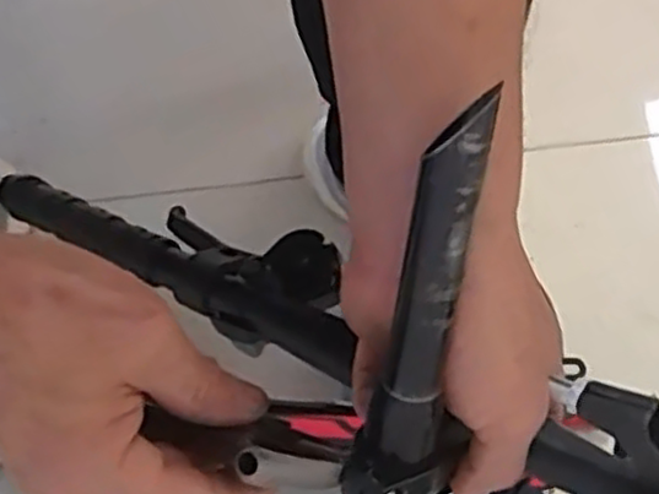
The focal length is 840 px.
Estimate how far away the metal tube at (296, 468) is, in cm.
30.7
